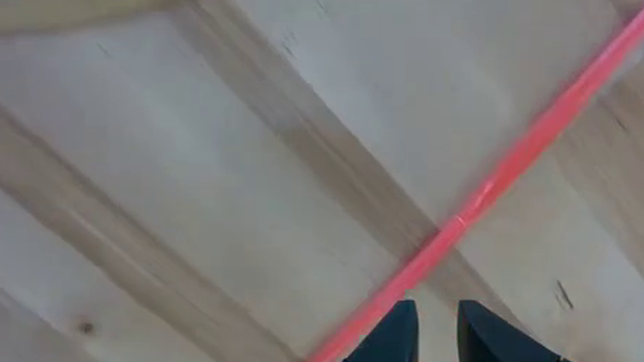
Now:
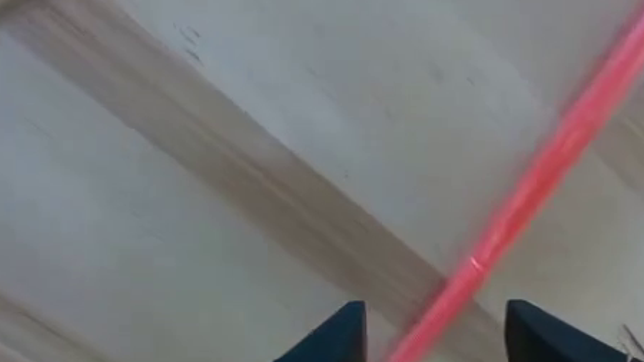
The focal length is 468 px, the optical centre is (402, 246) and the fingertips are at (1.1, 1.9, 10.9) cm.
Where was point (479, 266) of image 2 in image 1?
[463, 224]
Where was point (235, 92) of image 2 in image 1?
[313, 79]
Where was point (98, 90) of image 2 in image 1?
[219, 67]
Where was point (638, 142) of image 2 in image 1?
[578, 151]
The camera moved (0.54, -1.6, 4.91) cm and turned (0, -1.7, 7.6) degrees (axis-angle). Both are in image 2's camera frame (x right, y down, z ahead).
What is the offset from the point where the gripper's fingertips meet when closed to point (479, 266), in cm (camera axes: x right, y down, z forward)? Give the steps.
Same point in image 1: (463, 224)
Lens distortion: small
Corrected for the turn = (463, 224) rotated by (0, 1.7, -7.6) degrees = (474, 215)
Shift in y = 215 - 266 = -51 px
Pixels from centre = 215 - 246 = -31 px
Depth = (focal length · move down - pixels from centre · move ahead) / shift = (468 · (-1.6) - (-31) · 4.91) / (-51) = (-748.8 - (-152.21)) / (-51) = -596.59 / (-51) = 11.7 cm
Right of the camera = (x - centre x) · depth / focal length = (479 - 402) · 11.7 / 468 = 1.9 cm
Down from the camera = (y - centre y) · depth / focal length = (266 - 246) · 11.7 / 468 = 0.5 cm
From the fingertips = (right, down, depth) - fingertips = (1.9, 0.5, 11.7) - (1.1, 1.9, 10.9) = (0.8, -1.4, 0.8) cm
Would the fingertips close on that exact spot? maybe
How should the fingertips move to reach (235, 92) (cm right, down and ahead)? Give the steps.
Same point in image 1: (313, 79)
Lens distortion: small
Corrected for the turn = (313, 79) rotated by (0, 1.7, -7.6) degrees = (306, 92)
Shift in x = 306 - 235 = 71 px
Pixels from centre = 306 - 402 = -96 px
Depth = (focal length · move right - pixels from centre · move ahead) / shift = (468 · 0.54 - (-96) · 4.91) / 71 = (252.72 - (-471.36)) / 71 = 724.08 / 71 = 10.2 cm
Right of the camera = (x - centre x) · depth / focal length = (235 - 402) · 10.2 / 468 = -3.6 cm
Down from the camera = (y - centre y) · depth / focal length = (92 - 246) · 10.2 / 468 = -3.4 cm
From the fingertips = (right, down, depth) - fingertips = (-3.6, -3.4, 10.2) - (1.1, 1.9, 10.9) = (-4.7, -5.3, -0.7) cm
Would the fingertips close on that exact spot? no
